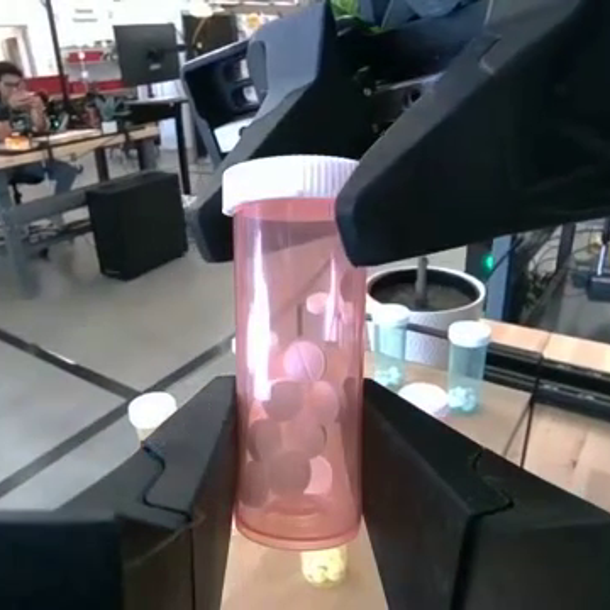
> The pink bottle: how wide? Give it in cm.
~2.2 cm
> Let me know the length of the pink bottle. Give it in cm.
~6.5 cm
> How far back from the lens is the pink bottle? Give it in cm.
~9.3 cm
